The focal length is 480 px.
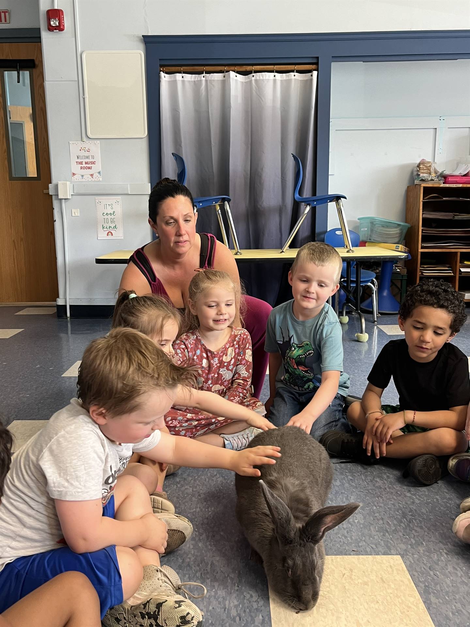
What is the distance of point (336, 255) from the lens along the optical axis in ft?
5.00

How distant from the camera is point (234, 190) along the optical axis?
149 inches

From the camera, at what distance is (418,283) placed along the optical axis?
1.47 metres

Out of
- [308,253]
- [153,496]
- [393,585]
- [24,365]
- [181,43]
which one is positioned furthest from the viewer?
[181,43]

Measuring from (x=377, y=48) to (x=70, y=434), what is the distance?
378cm

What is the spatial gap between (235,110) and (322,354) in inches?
107

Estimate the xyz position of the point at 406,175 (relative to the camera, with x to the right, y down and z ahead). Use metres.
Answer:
(1.60, -1.29, 4.49)

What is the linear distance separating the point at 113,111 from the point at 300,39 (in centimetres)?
150

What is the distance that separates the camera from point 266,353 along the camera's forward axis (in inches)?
74.2

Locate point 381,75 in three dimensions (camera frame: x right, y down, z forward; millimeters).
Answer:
(1339, -2168, 4383)

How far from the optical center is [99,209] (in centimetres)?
376

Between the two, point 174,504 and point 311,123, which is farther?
point 311,123

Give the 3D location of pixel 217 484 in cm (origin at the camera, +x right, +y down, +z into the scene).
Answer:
(-5, 51, 142)

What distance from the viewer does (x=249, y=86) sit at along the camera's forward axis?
12.0 feet

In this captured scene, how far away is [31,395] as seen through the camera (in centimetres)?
211

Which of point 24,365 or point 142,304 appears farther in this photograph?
point 24,365

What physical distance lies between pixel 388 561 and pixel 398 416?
0.45 m

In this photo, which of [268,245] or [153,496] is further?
[268,245]

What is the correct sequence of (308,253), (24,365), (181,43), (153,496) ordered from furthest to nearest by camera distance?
1. (181,43)
2. (24,365)
3. (308,253)
4. (153,496)

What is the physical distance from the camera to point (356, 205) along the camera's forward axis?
4.58 meters

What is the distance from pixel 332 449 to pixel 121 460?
83cm

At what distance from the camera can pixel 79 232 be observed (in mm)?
3795

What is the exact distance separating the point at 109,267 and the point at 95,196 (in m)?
0.56
